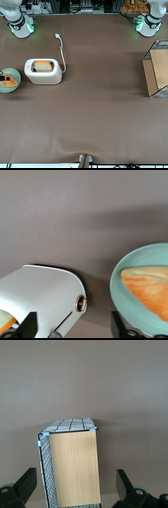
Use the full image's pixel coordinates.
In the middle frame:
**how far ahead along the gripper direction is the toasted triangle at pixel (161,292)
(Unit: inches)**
The toasted triangle at pixel (161,292) is 3.0 in ahead.

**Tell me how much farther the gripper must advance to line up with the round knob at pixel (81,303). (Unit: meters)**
Roughly 0.177 m.

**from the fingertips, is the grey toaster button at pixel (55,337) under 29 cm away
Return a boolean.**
True

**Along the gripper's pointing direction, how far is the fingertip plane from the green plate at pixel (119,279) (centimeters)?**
About 14.9 cm along the axis.

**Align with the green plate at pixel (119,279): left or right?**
Right, no doubt.

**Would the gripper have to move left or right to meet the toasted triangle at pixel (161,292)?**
Right, I think.

